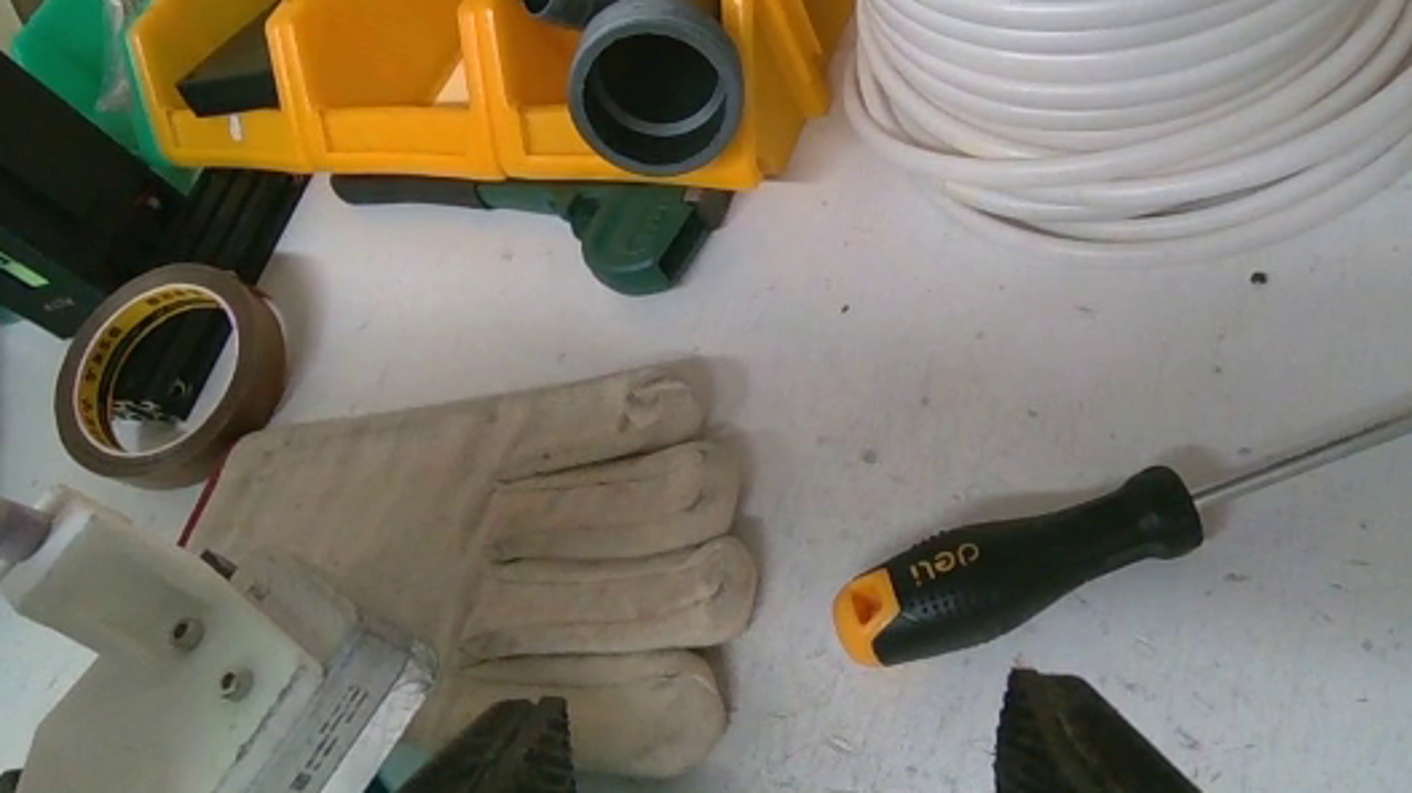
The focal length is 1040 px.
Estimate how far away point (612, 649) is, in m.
0.302
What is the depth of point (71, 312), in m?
0.520
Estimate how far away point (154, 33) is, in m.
0.514
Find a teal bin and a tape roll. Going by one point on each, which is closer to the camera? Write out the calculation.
Teal bin: pixel (57, 46), depth ~ 58.1 cm
Tape roll: pixel (178, 287), depth ~ 45.9 cm
Depths: 45.9 < 58.1
Answer: tape roll
